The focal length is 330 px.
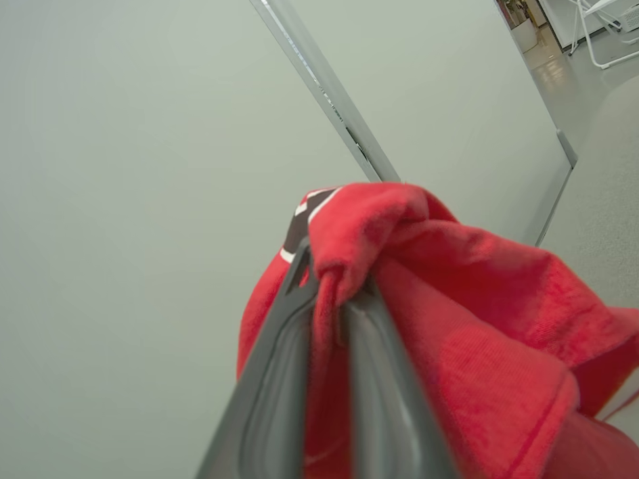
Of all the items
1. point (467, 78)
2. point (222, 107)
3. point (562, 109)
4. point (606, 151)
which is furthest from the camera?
point (562, 109)

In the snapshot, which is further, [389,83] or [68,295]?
[389,83]

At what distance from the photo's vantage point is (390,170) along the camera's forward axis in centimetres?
75.6

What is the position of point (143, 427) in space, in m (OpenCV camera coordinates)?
(-0.225, 0.242, 0.420)

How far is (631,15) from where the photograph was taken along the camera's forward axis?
2.518 meters

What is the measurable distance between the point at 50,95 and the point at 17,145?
0.256 ft

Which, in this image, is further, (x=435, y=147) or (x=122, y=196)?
(x=435, y=147)

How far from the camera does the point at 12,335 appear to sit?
35.4 cm

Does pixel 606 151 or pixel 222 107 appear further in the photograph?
pixel 606 151

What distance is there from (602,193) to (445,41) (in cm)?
63.8

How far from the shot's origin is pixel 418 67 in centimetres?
87.2

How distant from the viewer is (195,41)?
1.719 feet

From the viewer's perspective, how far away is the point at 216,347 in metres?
0.484

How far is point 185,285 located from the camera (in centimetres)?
47.0

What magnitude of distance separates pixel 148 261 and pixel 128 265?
0.024 metres

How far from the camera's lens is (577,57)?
300.0 cm

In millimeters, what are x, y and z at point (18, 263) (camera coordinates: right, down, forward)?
(-345, 28, 364)

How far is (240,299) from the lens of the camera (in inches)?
20.23

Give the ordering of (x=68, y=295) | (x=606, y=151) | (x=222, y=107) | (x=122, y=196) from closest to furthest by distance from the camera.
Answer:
1. (x=68, y=295)
2. (x=122, y=196)
3. (x=222, y=107)
4. (x=606, y=151)

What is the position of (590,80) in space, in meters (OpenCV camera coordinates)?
(2.107, -1.236, 2.411)

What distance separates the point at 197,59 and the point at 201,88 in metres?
0.052

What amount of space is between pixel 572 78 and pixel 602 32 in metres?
1.120

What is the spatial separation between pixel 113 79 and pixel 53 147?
128mm
